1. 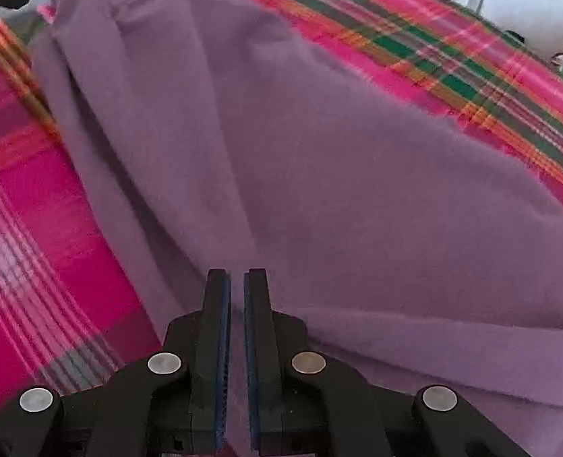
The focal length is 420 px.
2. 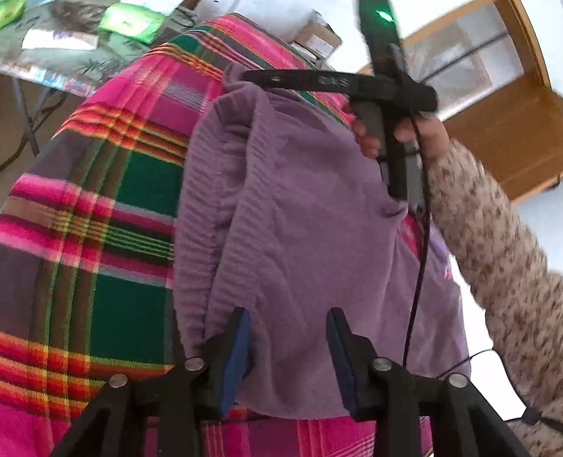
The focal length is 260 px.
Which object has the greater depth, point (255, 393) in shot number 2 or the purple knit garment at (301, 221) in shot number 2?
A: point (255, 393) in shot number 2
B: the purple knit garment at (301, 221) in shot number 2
B
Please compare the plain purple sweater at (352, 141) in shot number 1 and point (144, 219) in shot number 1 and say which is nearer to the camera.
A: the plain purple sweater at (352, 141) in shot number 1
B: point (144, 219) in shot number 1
B
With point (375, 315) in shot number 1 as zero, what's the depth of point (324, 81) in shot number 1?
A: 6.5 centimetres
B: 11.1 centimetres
A
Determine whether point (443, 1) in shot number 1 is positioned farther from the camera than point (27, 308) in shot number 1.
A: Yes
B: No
A
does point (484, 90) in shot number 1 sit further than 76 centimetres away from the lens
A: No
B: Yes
A
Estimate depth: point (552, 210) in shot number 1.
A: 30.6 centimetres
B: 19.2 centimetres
B
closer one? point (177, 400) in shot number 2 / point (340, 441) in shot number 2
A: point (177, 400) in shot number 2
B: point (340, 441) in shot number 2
A
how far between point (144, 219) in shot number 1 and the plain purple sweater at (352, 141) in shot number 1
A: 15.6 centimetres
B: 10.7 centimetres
B
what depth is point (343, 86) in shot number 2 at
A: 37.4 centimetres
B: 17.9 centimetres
B
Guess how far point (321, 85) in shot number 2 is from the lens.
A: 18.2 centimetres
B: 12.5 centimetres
A
